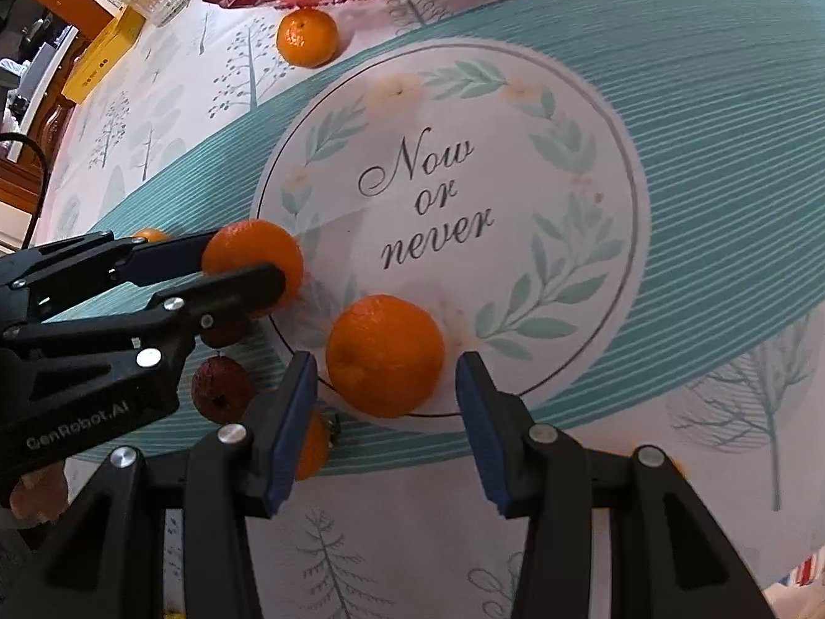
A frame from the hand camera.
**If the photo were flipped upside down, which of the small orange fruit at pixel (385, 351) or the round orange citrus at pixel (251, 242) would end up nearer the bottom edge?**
the round orange citrus

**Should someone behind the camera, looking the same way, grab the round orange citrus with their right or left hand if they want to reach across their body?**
right

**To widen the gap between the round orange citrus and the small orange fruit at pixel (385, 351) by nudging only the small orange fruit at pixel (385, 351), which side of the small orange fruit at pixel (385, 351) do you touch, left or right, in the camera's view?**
left

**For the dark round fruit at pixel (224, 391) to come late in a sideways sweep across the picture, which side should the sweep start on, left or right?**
right

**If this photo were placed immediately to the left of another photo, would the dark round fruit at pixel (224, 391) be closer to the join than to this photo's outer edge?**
no

